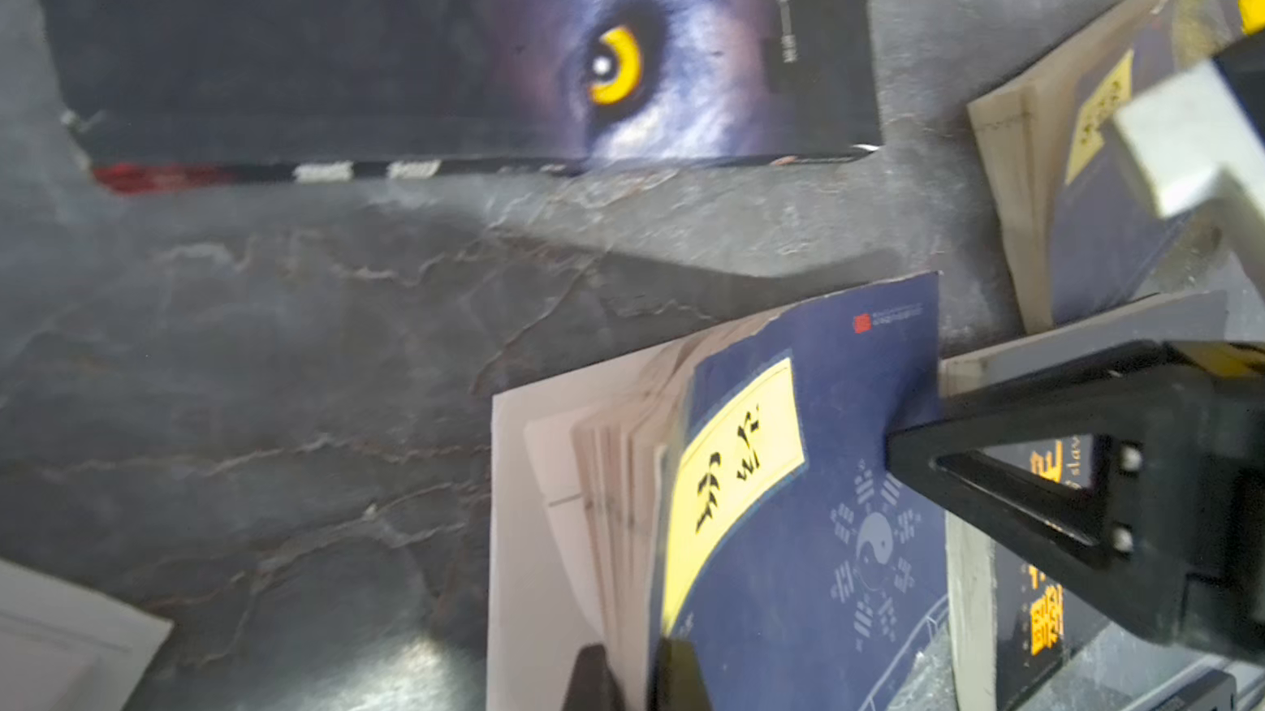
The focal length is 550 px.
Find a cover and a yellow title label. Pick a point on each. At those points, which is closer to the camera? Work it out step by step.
Cover: pixel (301, 34), depth ≈ 10.6 cm
Yellow title label: pixel (745, 450), depth ≈ 14.6 cm
Depths: 10.6 < 14.6
Closer: cover
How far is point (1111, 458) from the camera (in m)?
0.146
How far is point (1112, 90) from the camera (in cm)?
25.7
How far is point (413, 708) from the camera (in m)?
0.132
